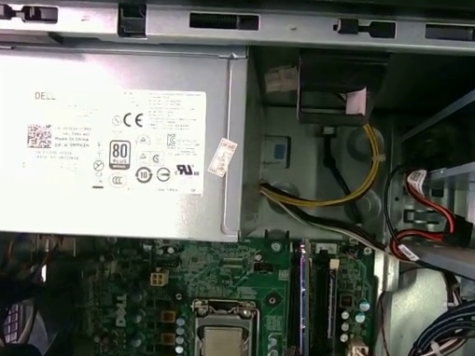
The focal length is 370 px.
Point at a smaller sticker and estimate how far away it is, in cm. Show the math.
Pixel: (224, 153)
Opposite edges: (215, 173), (230, 140)
Size in the image = √((230 - 215)² + (173 - 140)²) = 36 px
Actual size ≈ 1.5 cm
Distance from the camera = focal length · actual size / size in the image = 370 · 1.5 / 36 = 15.4 cm
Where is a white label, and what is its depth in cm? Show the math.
Pixel: (127, 141)
Opposite edges: (27, 136), (204, 143)
Size in the image = √((204 - 27)² + (143 - 136)²) = 177 px
Actual size ≈ 7.5 cm
Distance from the camera = focal length · actual size / size in the image = 370 · 7.5 / 177 = 15.7 cm
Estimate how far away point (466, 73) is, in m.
0.173
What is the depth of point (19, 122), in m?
0.153
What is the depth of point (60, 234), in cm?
15.5
